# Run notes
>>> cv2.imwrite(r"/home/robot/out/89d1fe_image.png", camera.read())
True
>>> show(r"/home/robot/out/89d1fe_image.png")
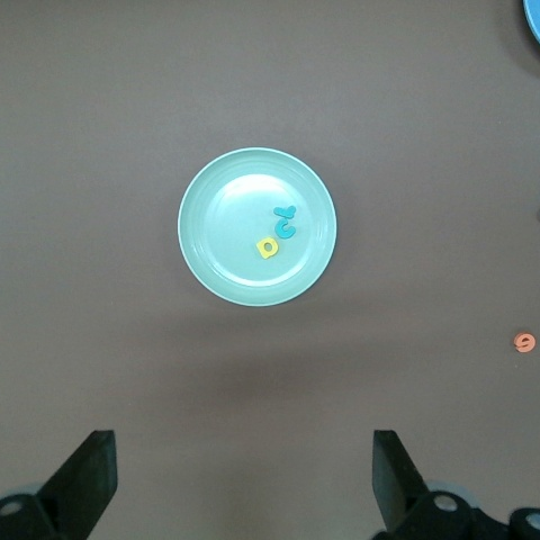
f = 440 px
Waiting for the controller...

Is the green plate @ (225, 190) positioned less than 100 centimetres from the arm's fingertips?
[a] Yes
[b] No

a

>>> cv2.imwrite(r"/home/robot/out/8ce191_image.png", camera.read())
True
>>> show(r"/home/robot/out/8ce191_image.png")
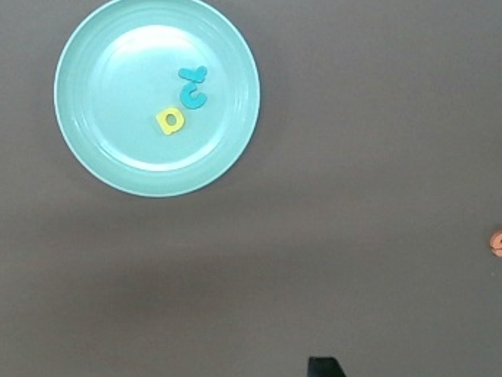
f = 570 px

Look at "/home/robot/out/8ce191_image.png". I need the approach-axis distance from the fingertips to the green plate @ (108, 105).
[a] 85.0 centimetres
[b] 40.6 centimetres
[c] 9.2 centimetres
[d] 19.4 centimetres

b

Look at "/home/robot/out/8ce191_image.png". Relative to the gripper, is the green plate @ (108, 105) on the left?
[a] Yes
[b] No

a

